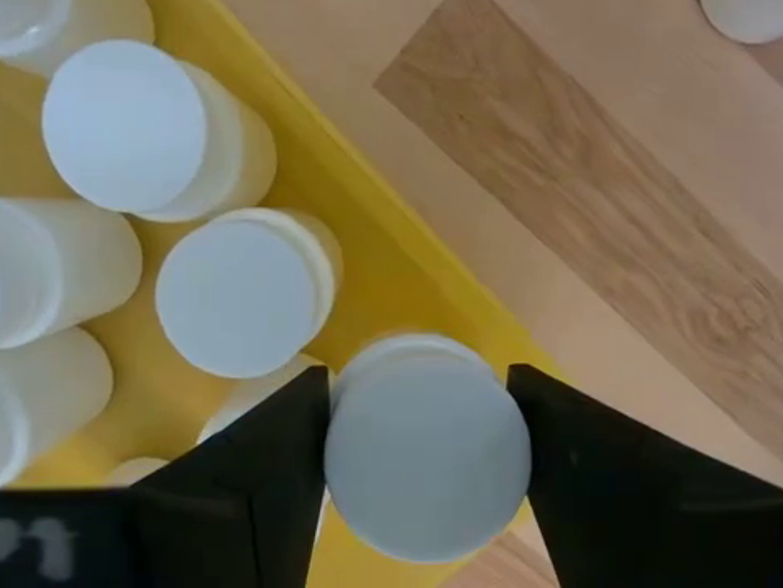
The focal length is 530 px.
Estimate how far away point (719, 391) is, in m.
0.194
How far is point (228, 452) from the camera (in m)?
0.069
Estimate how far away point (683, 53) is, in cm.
17.4
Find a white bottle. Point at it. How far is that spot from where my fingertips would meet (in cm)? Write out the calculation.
Where the fingertips would meet: pixel (425, 390), depth ≈ 11.0 cm
White bottle: pixel (424, 444), depth ≈ 9.0 cm
Ahead = object depth - fingertip depth = 9.0 - 11.0 = -2.0 cm
Right of the fingertips ≈ -0.2 cm
Down from the fingertips ≈ 0.6 cm
Total distance = √(ahead² + right² + down²) = √((-2.0)² + (-0.2)² + 0.6²) = 2.1 cm
